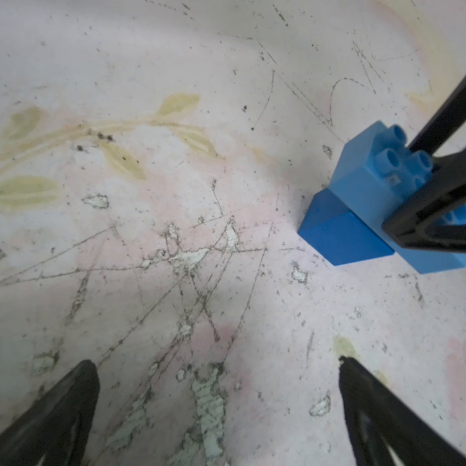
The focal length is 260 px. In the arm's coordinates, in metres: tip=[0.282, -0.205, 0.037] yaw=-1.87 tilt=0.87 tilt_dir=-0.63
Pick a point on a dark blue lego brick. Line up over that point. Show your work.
Dark blue lego brick: pixel (333, 230)
Going straight down, the gripper lands at: (198, 365)
Offset right in the image ≈ 0.064 m
Offset up in the image ≈ 0.060 m
Image right, in the arm's axes = (cos(yaw), sin(yaw)) = (cos(-1.87), sin(-1.87)) = (-0.295, -0.956)
Image up, in the arm's axes = (-sin(yaw), cos(yaw)) = (0.956, -0.295)
Move = offset right * image right + offset up * image up = 0.064 * (-0.295, -0.956) + 0.060 * (0.956, -0.295) = (0.038, -0.079) m
Goal = tip + move = (0.282, -0.205) + (0.038, -0.079) = (0.320, -0.284) m
Distance to move = sqrt(0.038^2 + (-0.079)^2) = 0.088 m
Lined up before moving (within 0.02 m)? 0.088 >= 0.02, so no
